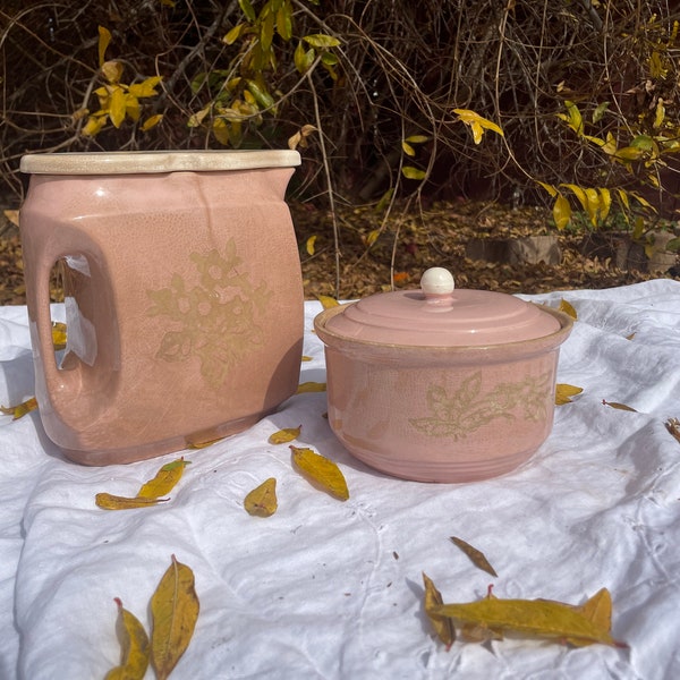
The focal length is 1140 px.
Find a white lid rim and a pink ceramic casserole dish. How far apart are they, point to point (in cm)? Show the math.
White lid rim: pixel (155, 162), depth ~ 80.2 cm
Pink ceramic casserole dish: pixel (441, 379), depth ~ 77.2 cm
Difference in the image plane ~ 24.9 cm
Depth difference = 80.2 - 77.2 = 3.0 cm
Total distance = sqrt(difference in the image plane**2 + depth difference**2) = sqrt(24.9**2 + 3.0**2) = 25.1 cm
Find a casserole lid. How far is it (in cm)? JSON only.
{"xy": [441, 315], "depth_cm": 78.6}
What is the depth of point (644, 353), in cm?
103.4
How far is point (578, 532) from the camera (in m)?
0.747
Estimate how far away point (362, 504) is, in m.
0.788
